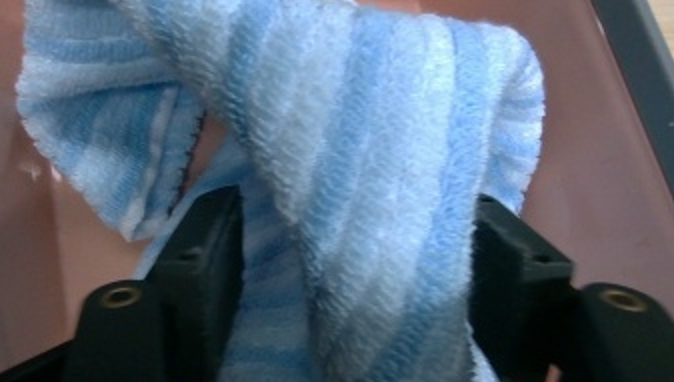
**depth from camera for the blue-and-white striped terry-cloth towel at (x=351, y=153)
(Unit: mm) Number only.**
71

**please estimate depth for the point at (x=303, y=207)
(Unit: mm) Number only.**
72

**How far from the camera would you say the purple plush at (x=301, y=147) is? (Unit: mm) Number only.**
purple plush not found

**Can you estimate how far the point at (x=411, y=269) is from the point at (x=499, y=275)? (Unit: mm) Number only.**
19

